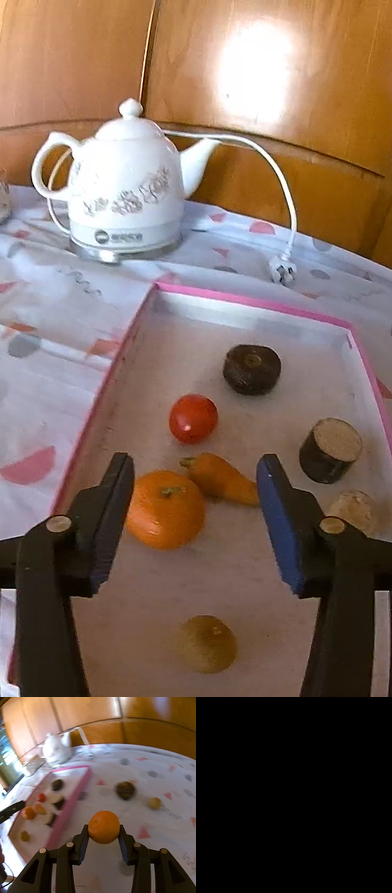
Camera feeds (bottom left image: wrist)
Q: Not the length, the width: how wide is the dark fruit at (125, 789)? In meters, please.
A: The dark fruit at (125, 789) measures 0.046 meters across.
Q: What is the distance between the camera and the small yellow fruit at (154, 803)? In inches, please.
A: Along the camera's viewing axis, the small yellow fruit at (154, 803) is 6.4 inches out.
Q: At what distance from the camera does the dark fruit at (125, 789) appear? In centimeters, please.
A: Relative to the camera, the dark fruit at (125, 789) sits at a depth of 19.2 centimeters.
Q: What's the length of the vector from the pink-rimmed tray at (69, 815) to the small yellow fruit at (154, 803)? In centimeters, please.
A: The segment joining the pink-rimmed tray at (69, 815) and the small yellow fruit at (154, 803) has a length of 17.9 centimeters.
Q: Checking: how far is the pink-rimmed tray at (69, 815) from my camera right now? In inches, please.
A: The depth of the pink-rimmed tray at (69, 815) is 7.6 inches.
